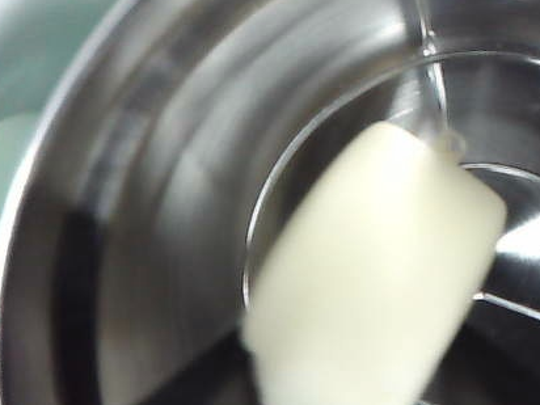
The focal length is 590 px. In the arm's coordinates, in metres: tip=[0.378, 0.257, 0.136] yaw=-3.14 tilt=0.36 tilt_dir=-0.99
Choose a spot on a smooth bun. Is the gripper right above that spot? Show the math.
Smooth bun: pixel (372, 291)
Where the gripper would land: (354, 332)
Error right in the picture: about 0.007 m
Error up in the picture: about 0.015 m
Picture right, in the arm's axes = (cos(yaw), sin(yaw)) = (cos(-3.14), sin(-3.14)) = (-1.000, -0.002)
Picture up, in the arm's axes = (-sin(yaw), cos(yaw)) = (0.002, -1.000)
Move = error right * picture right + error up * picture up = 0.007 * (-1.000, -0.002) + 0.015 * (0.002, -1.000) = (-0.007, -0.015) m
Goal = tip + move = (0.378, 0.257) + (-0.007, -0.015) = (0.371, 0.242) m
Distance to move = sqrt((-0.007)^2 + (-0.015)^2) = 0.017 m
Lined up (within 0.02 m)? 0.017 < 0.02, so yes
